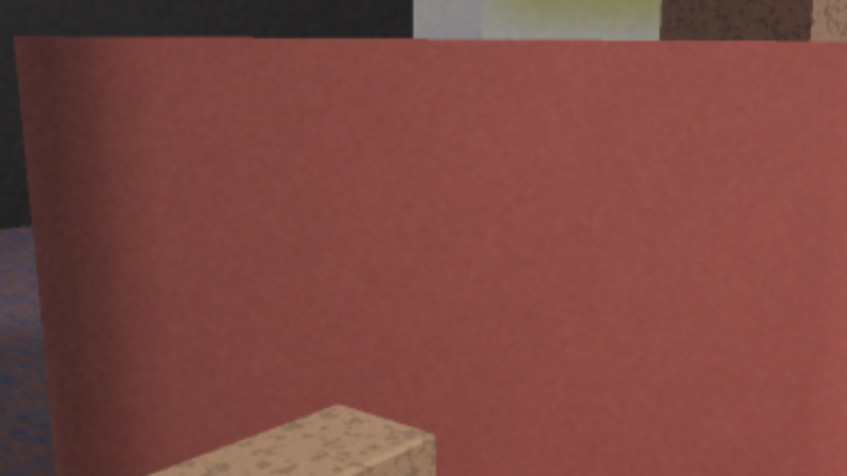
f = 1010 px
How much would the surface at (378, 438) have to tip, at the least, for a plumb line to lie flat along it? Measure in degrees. About 90 degrees
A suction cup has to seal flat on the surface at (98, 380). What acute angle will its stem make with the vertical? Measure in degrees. About 90 degrees
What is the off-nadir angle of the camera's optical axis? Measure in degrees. About 79 degrees
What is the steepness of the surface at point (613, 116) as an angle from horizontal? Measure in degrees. About 90 degrees
